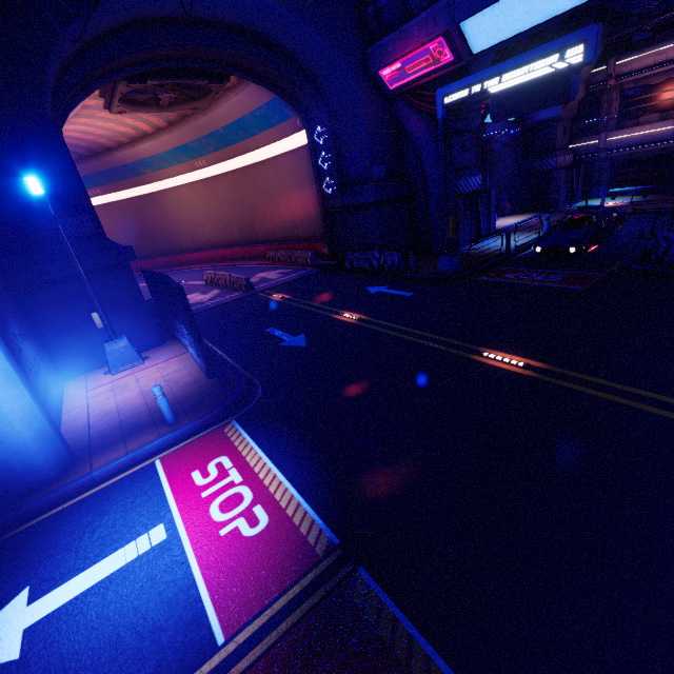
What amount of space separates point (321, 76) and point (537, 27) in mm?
9950

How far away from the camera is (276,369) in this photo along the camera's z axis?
1034cm

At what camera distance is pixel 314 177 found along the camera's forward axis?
2198 centimetres

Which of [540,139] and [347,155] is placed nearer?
[347,155]

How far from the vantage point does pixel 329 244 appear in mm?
23500

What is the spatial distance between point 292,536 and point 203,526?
5.25ft

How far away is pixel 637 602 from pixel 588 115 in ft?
115

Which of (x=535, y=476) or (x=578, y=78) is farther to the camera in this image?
(x=578, y=78)

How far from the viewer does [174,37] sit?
555 inches

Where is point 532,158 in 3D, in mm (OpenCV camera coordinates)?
(15606, -14260, 26922)

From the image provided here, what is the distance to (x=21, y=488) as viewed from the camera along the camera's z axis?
673 cm

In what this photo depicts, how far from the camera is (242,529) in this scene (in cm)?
540

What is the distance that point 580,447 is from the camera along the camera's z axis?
567 centimetres

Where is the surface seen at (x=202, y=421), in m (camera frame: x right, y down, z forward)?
(-3.25, 2.05, 8.16)

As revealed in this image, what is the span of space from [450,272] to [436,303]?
3306 millimetres

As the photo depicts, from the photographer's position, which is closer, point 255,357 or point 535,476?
point 535,476

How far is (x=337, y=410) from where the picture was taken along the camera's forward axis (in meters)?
7.85

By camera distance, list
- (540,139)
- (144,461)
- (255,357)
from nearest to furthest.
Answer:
(144,461) < (255,357) < (540,139)

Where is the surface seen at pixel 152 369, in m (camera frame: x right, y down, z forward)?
(-6.36, 1.11, 11.60)

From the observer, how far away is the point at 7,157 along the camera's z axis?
406 inches

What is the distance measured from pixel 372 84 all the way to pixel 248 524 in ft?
66.0

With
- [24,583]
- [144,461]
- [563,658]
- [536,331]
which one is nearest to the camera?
[563,658]

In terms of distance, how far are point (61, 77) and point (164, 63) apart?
16.8 feet
